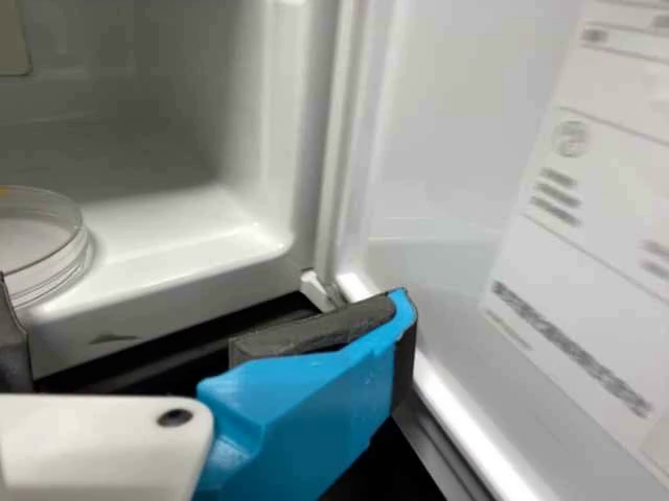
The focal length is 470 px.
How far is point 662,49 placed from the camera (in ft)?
0.304

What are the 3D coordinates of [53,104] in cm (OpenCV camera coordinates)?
(-23.9, -12.3, 40.8)

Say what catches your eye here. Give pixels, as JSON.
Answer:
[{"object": "clear petri dish", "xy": [36, 244]}, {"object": "incubator", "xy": [199, 224]}]

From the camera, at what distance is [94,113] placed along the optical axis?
423 millimetres

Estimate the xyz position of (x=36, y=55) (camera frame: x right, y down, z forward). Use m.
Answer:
(-0.244, -0.158, 0.389)

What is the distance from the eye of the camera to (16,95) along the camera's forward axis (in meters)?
0.392

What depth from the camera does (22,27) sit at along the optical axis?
378 millimetres

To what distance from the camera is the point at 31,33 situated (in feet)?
1.257

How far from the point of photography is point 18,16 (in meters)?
0.374

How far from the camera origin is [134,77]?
0.422m

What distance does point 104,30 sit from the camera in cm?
40.3
